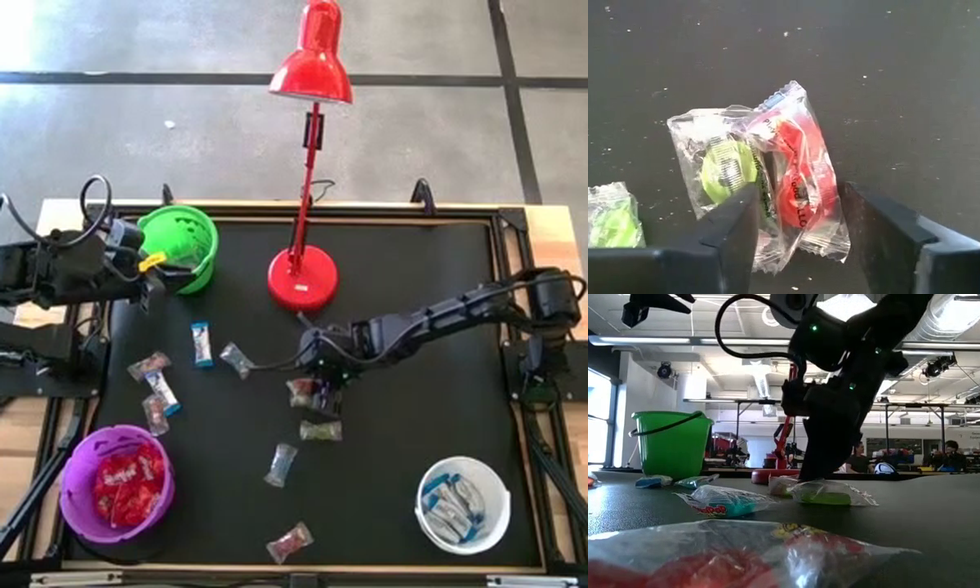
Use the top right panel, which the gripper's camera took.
In the camera's picture, would you move the gripper up or down to point at the green candy at pixel (726, 171)?
[A] up
[B] down
A
In the camera's picture, would you move the gripper up or down to point at the red candy at pixel (800, 176)?
[A] up
[B] down
A
Please say if the green candy at pixel (726, 171) is on the left or right of the tool.
[A] left
[B] right
A
